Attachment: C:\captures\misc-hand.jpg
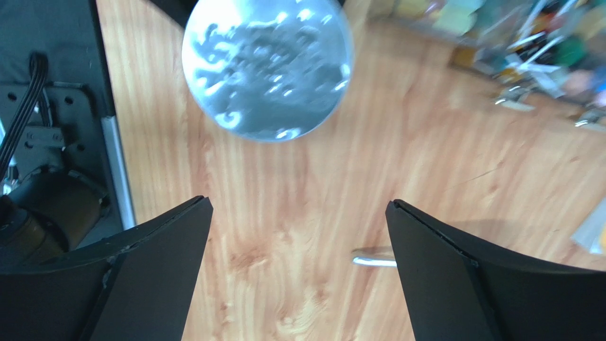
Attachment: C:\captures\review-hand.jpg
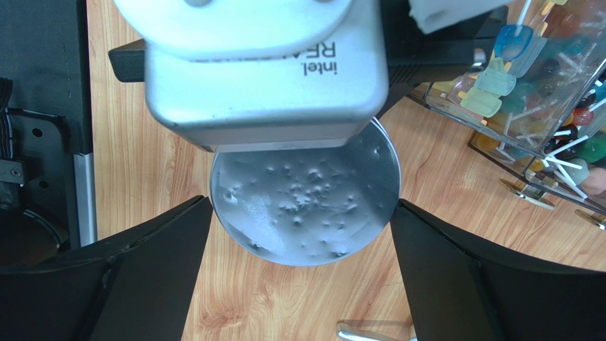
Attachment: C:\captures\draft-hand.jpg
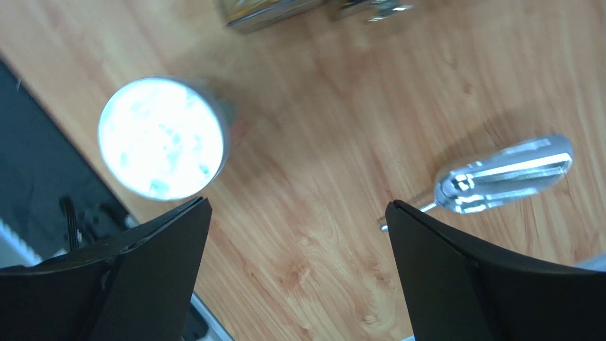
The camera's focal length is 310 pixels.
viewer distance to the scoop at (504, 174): 29.9 cm.
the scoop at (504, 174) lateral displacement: 20.4 cm right.
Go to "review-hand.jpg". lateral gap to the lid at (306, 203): 0.4 cm right.
